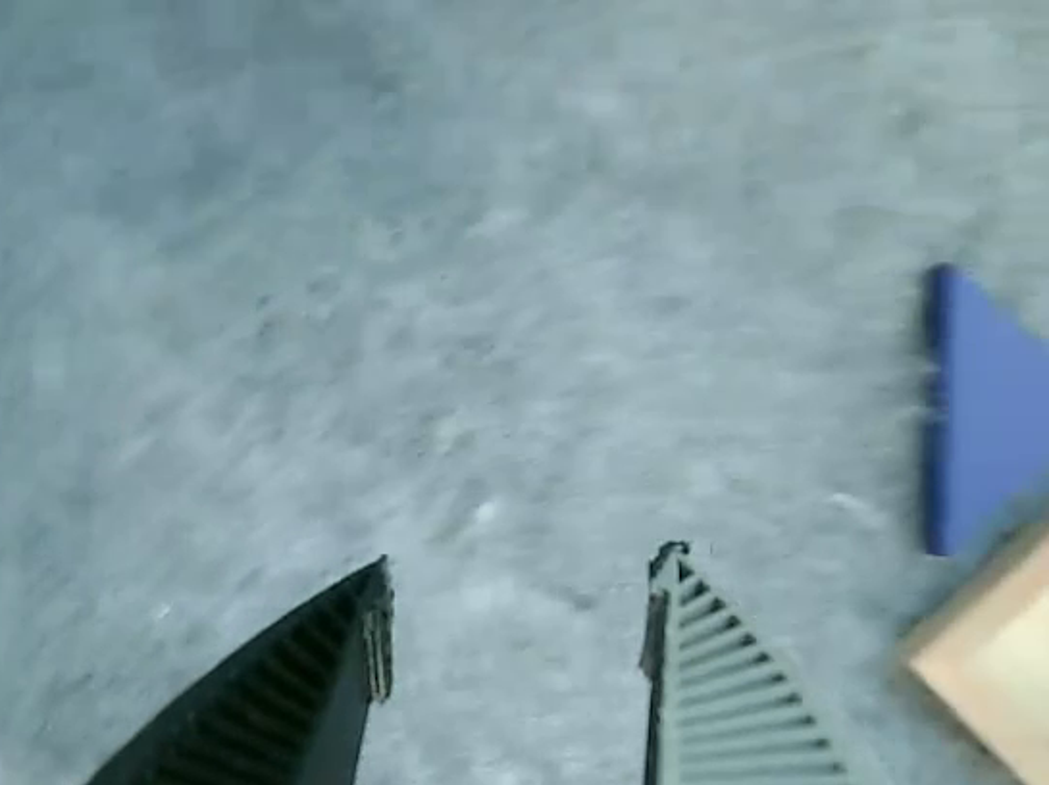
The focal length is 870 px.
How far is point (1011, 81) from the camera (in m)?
0.186
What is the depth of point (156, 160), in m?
0.185
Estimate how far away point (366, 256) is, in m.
0.189
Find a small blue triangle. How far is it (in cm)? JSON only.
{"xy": [986, 460], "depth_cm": 19.2}
